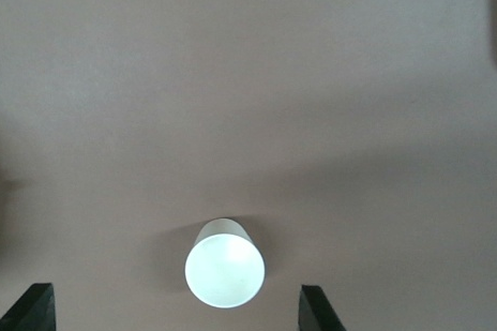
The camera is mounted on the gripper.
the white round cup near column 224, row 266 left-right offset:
right 1.2 inches
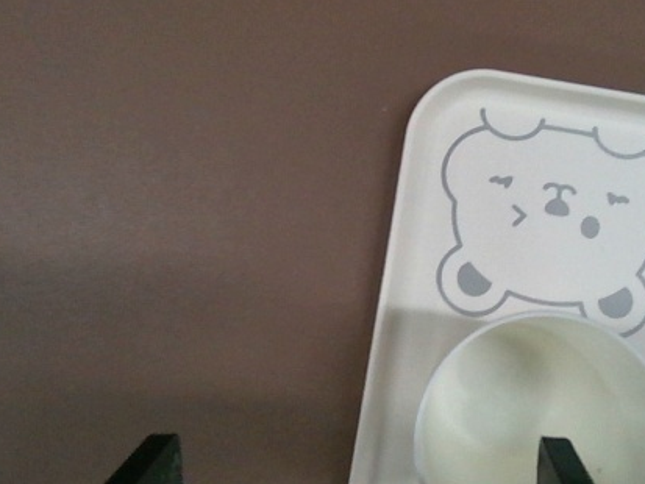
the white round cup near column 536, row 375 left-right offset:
right 2.7 inches
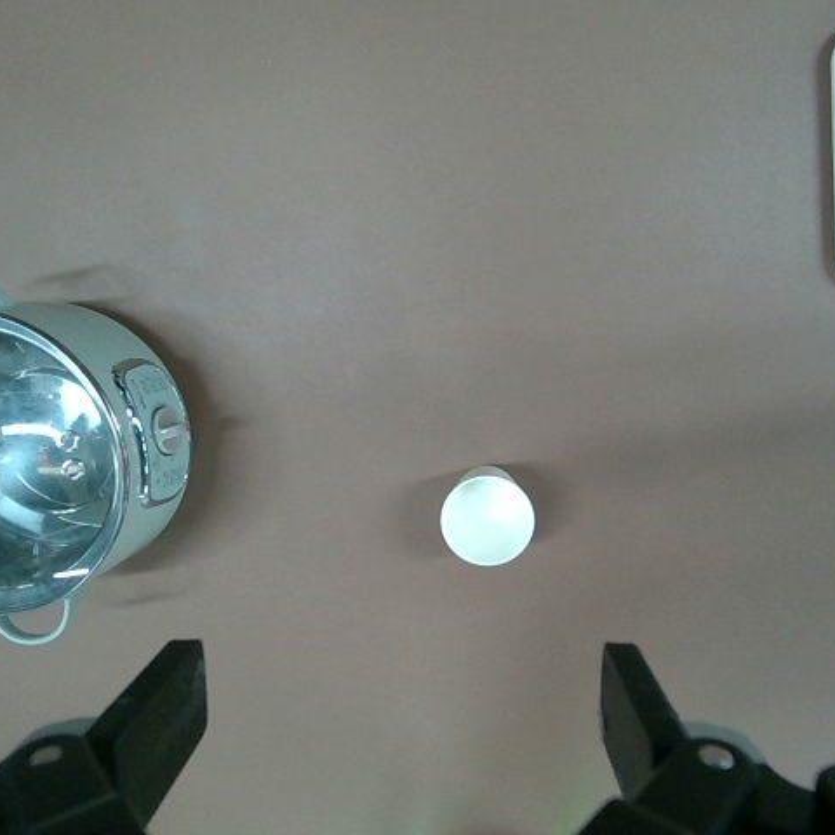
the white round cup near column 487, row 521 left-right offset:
right 1.7 inches
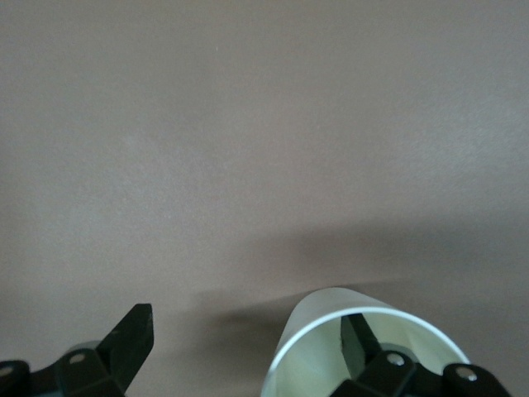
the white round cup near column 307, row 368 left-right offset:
right 1.3 inches
